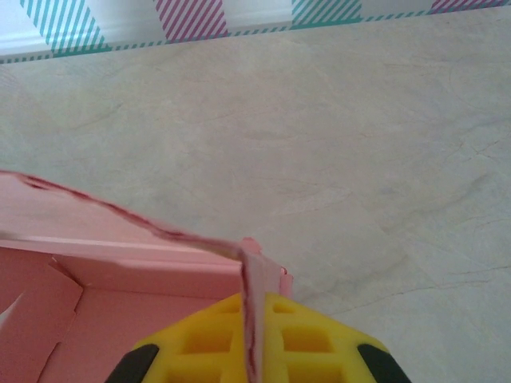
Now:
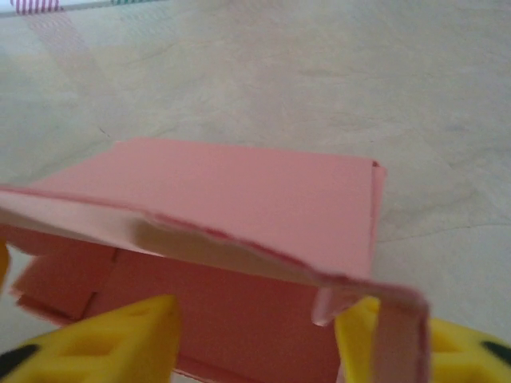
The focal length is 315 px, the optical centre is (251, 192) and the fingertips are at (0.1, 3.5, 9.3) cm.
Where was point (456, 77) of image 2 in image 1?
[385, 137]
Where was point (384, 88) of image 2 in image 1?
[324, 150]
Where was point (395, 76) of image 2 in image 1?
[333, 137]
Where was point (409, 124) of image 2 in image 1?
[348, 189]
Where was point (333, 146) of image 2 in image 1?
[282, 216]
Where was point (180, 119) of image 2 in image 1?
[134, 192]
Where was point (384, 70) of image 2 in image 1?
[323, 131]
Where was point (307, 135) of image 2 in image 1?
[258, 205]
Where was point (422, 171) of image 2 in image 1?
[361, 238]
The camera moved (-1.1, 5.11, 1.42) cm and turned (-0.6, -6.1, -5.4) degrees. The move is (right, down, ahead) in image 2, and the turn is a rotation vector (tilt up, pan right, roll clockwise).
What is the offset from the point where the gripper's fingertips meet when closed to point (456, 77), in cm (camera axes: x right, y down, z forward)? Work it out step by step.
In image 1: (385, 137)
Lens distortion: small
Without the rotation = (385, 137) rotated by (0.6, 6.1, 5.4) degrees = (432, 146)
Parallax in y = 146 - 77 = 69 px
Pixels from centre = 146 - 192 = -46 px
Depth = (focal length * move down - pixels from centre * move ahead) / parallax = (315 * 5.11 - (-46) * 1.42) / 69 = (1609.65 - (-65.32)) / 69 = 1674.97 / 69 = 24.3 cm
Right of the camera: about 16.0 cm
Down from the camera: about -9.0 cm
From the fingertips = (right, down, depth) - fingertips = (16.0, -9.0, 24.3) - (0.1, 3.5, 9.3) = (15.9, -12.5, 15.0) cm
Is that point where the fingertips would close? no
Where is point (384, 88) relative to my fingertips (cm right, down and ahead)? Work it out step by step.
In image 1: (324, 150)
Lens distortion: small
Without the rotation = (324, 150) rotated by (0.6, 6.1, 5.4) degrees = (364, 154)
Parallax in y = 154 - 88 = 66 px
Pixels from centre = 154 - 192 = -38 px
Depth = (focal length * move down - pixels from centre * move ahead) / parallax = (315 * 5.11 - (-38) * 1.42) / 66 = (1609.65 - (-53.96)) / 66 = 1663.61 / 66 = 25.2 cm
Right of the camera = (x - centre x) * depth / focal length = (384 - 251) * 25.2 / 315 = 10.6 cm
Down from the camera = (y - centre y) * depth / focal length = (88 - 192) * 25.2 / 315 = -8.3 cm
From the fingertips = (right, down, depth) - fingertips = (10.6, -8.3, 25.2) - (0.1, 3.5, 9.3) = (10.5, -11.8, 15.9) cm
Is that point where the fingertips would close? no
